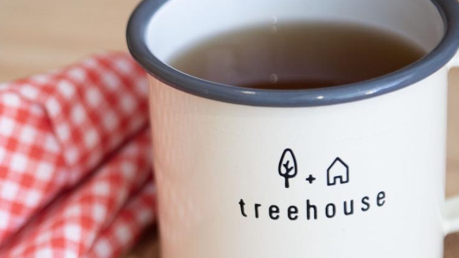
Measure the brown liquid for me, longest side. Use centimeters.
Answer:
6.7 cm.
